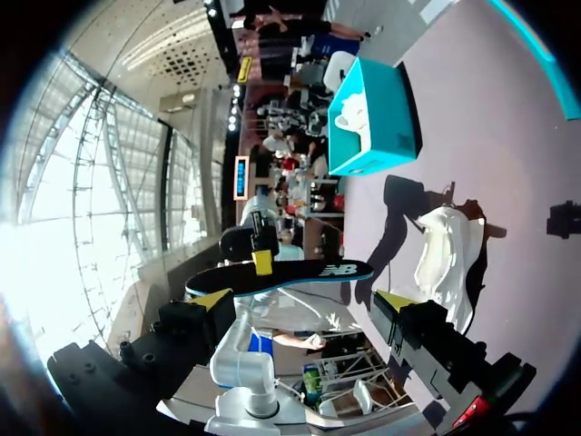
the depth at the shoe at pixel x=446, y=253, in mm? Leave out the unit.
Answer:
262
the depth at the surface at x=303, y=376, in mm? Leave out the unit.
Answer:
1671
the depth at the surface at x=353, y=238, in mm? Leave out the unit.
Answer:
870
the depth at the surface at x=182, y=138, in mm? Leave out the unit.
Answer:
4909
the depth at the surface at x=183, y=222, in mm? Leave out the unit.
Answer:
5470
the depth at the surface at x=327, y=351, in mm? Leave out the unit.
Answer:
1901
